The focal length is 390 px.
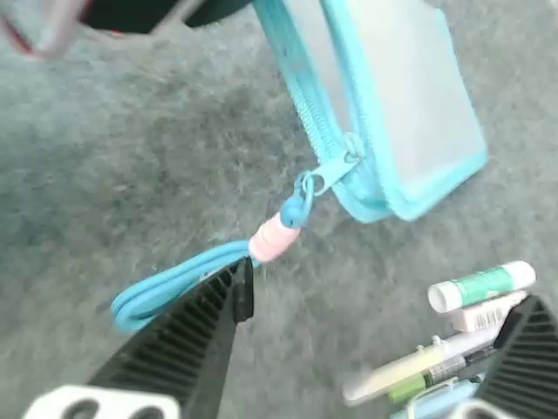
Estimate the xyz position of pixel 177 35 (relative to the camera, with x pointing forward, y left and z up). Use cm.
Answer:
(26.3, 7.3, 11.6)

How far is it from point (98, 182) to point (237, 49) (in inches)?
5.15

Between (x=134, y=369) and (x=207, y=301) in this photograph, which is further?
(x=207, y=301)

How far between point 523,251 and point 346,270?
15.8 cm

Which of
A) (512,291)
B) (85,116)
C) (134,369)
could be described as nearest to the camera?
(134,369)

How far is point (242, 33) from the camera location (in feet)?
0.921

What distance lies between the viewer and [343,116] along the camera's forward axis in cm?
18.9

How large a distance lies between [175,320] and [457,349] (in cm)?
23.8

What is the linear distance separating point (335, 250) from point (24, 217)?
0.603ft

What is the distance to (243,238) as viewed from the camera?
0.248 meters

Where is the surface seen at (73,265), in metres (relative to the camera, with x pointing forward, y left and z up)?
(0.218, 0.118, -0.031)

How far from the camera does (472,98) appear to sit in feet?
1.156

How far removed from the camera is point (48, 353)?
0.206 metres

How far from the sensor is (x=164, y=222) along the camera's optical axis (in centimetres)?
23.6

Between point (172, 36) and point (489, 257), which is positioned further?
point (489, 257)

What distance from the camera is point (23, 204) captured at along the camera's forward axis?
0.217 m

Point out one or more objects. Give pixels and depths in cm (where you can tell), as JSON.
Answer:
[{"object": "blue strap", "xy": [170, 285]}, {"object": "glue stick", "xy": [482, 286], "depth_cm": 28.1}, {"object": "pink bead", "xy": [272, 234]}]

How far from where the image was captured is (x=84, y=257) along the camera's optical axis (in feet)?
0.722
